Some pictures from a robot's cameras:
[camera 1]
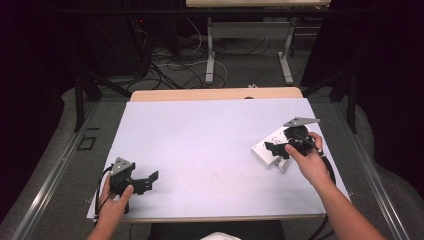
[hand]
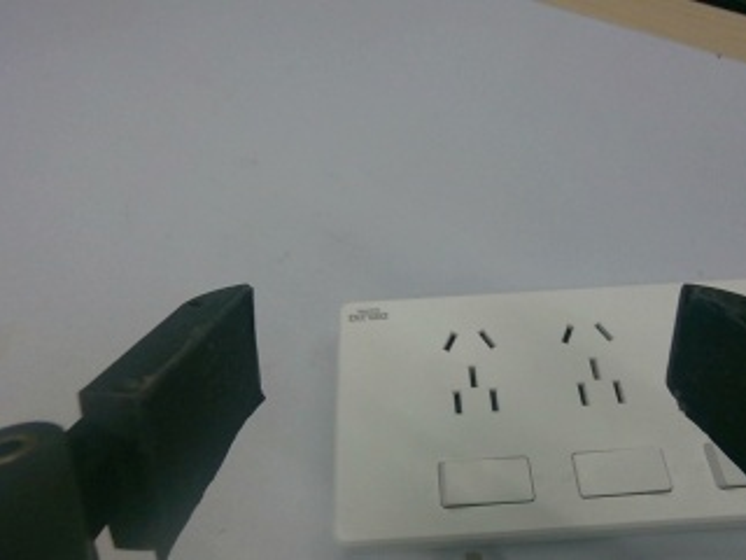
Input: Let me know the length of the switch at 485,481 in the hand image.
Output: 2.9 cm.
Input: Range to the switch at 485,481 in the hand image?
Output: 16.2 cm.
